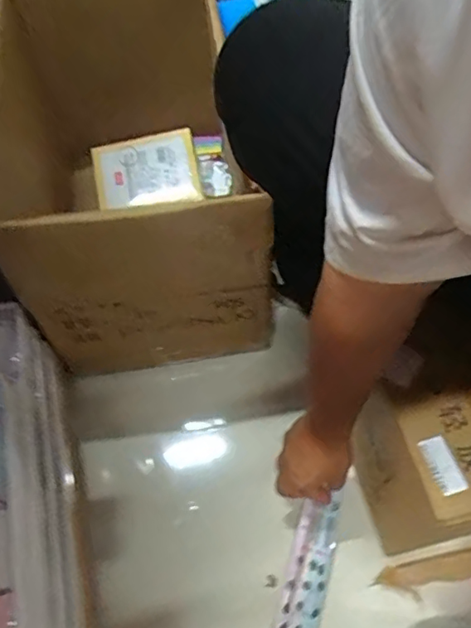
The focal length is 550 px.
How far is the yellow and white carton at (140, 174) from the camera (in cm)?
98.1
